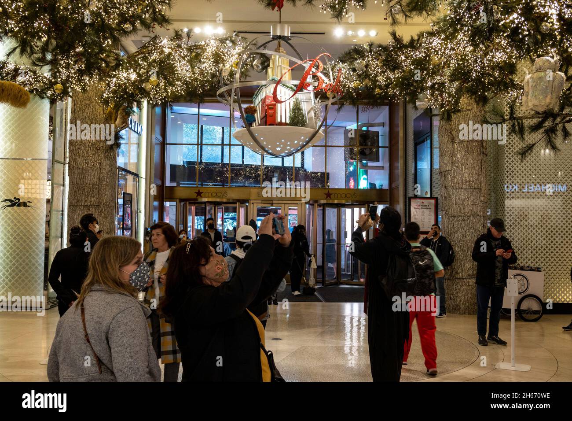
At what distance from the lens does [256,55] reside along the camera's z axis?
427 cm

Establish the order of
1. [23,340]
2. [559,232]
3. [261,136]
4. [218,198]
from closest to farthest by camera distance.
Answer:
[261,136]
[23,340]
[559,232]
[218,198]

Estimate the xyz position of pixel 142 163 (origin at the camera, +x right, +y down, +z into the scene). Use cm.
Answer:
(-375, -123, 1273)

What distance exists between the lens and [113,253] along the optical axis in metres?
1.84

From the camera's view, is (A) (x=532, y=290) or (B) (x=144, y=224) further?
(B) (x=144, y=224)

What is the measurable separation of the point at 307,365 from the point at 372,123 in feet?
34.8

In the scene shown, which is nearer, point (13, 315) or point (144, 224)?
point (13, 315)

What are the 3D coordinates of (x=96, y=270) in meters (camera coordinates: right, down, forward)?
(-0.70, 0.22, 1.80)

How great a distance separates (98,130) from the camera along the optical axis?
290 inches

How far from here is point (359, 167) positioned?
1437 centimetres

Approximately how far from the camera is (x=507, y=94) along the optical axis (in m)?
5.89

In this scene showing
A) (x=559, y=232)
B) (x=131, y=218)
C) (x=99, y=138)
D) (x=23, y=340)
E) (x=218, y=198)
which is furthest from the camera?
(x=218, y=198)

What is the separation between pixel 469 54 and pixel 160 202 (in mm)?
10132

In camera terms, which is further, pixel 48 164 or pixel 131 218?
pixel 131 218

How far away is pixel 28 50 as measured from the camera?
571 cm

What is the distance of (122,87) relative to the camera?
6.87 m

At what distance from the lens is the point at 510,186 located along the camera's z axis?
28.8ft

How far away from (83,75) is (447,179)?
621cm

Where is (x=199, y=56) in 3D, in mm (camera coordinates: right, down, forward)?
(-1321, -2338, 7422)

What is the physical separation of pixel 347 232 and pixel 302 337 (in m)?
7.78

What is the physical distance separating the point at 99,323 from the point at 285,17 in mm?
8313

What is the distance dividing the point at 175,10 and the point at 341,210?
730 cm

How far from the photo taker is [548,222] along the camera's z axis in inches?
340
